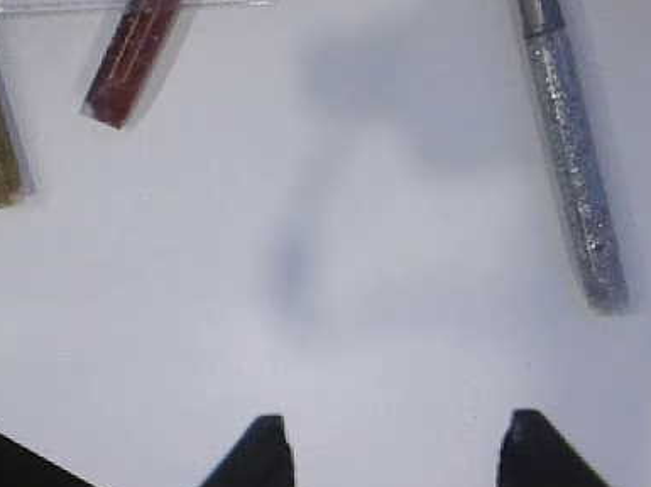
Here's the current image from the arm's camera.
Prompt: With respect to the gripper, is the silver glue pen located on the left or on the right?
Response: right

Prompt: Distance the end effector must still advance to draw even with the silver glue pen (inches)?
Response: 6.6 inches

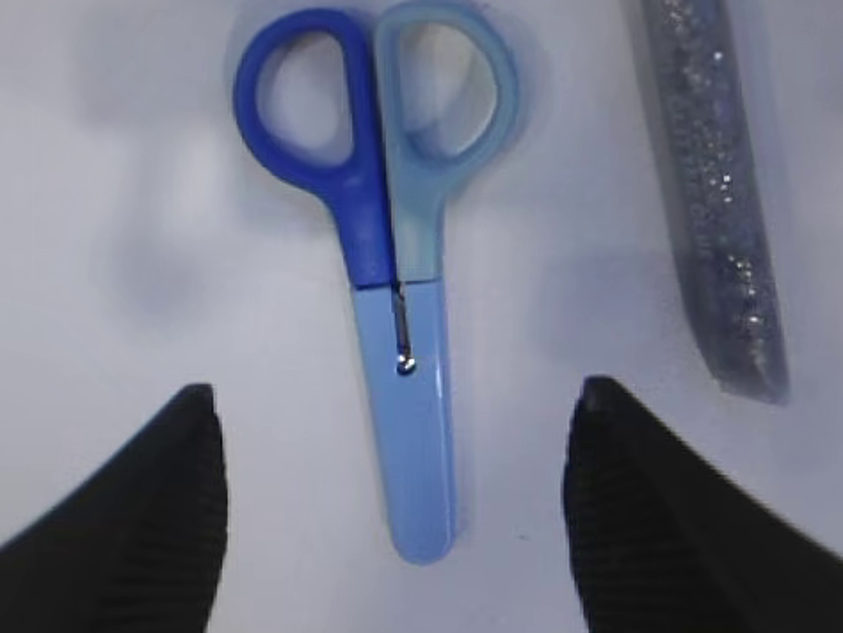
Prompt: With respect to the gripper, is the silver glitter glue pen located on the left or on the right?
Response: right

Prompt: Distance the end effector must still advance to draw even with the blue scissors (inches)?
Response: 2.1 inches

